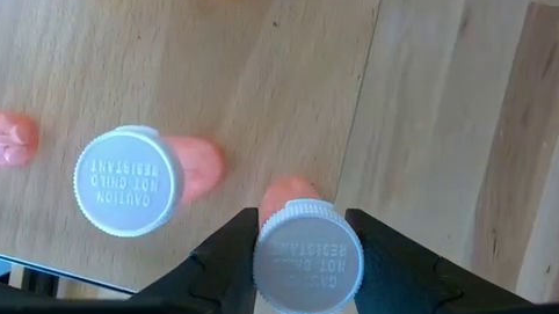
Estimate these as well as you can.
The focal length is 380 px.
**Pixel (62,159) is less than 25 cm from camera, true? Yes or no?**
Yes.

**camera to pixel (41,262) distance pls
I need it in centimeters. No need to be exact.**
16 cm.

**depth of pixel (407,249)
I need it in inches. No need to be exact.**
3 in.

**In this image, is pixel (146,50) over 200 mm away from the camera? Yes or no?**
No.

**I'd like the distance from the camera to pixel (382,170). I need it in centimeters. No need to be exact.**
29 cm.

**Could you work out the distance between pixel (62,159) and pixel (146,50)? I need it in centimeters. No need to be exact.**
6 cm.

